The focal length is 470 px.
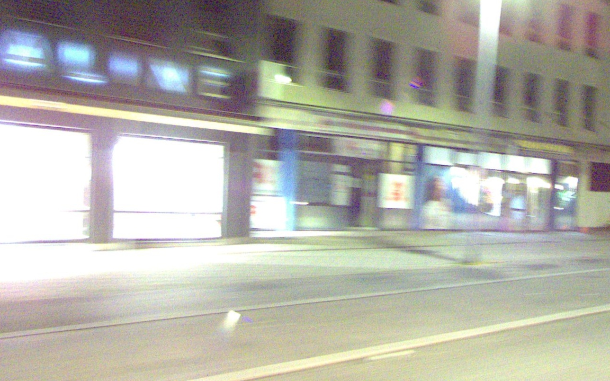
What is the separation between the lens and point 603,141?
787 inches

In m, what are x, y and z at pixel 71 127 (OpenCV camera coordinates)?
(-4.89, -1.27, 10.05)

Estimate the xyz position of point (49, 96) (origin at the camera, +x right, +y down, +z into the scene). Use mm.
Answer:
(-4744, -1685, 8944)

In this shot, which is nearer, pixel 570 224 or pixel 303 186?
pixel 303 186

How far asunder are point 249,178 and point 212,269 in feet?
12.7

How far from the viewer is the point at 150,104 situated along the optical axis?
32.7ft

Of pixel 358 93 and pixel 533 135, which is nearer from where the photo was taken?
pixel 358 93

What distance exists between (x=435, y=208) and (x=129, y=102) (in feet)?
35.7

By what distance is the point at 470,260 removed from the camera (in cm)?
965

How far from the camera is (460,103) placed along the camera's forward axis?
17245 mm

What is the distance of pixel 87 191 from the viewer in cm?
1005

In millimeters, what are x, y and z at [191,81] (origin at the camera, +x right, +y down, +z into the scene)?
(-2628, -2448, 11026)

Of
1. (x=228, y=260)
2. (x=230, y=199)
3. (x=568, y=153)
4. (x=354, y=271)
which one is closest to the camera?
(x=354, y=271)

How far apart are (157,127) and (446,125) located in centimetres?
877

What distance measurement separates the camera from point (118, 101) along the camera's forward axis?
963 cm

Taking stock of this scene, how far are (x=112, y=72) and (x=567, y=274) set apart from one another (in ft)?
32.9

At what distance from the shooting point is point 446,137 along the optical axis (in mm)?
16213

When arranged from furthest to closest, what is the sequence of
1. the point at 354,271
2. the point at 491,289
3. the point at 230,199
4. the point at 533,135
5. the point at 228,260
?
the point at 533,135, the point at 230,199, the point at 228,260, the point at 354,271, the point at 491,289

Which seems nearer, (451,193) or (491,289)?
(491,289)

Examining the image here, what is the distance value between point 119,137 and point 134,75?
139 centimetres

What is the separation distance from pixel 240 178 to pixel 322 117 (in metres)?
3.72

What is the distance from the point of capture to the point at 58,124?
9758mm

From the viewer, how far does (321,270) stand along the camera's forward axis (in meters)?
8.22
